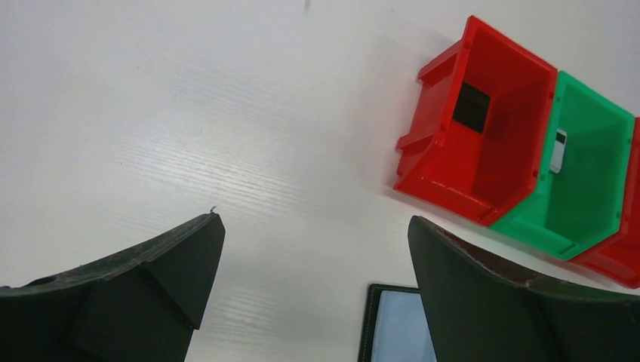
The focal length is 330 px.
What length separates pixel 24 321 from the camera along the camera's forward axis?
53 mm

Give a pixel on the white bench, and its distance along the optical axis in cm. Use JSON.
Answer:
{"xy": [189, 113], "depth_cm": 30.2}

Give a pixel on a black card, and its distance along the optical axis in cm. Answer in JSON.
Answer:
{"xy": [472, 108], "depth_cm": 39.5}

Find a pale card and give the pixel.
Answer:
(558,150)

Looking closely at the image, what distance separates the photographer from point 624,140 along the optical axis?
366mm

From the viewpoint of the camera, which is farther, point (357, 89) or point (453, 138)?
point (453, 138)

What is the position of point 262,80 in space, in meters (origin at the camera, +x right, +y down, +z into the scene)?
(-0.062, -0.104, 0.326)

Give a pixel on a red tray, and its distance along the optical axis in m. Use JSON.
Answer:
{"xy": [437, 191], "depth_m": 0.329}

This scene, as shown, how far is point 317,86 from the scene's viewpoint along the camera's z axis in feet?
1.13

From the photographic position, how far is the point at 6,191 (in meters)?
0.26

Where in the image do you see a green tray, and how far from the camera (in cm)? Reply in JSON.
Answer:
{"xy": [574, 211], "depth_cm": 38.8}

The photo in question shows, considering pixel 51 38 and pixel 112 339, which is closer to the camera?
pixel 112 339

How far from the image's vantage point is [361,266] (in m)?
0.34

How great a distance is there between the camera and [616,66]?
1.615 feet

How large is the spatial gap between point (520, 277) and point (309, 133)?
27.6cm

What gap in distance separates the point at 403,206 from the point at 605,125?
268 millimetres

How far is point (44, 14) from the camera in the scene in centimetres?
27.5

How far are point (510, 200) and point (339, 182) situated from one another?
17.3 centimetres

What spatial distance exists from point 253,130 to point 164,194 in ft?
0.33

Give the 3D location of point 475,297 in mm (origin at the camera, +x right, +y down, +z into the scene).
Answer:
(38, 28, 82)

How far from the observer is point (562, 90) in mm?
339

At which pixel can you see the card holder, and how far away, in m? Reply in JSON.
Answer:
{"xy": [392, 332], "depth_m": 0.338}

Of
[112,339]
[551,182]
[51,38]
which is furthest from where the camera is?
[551,182]
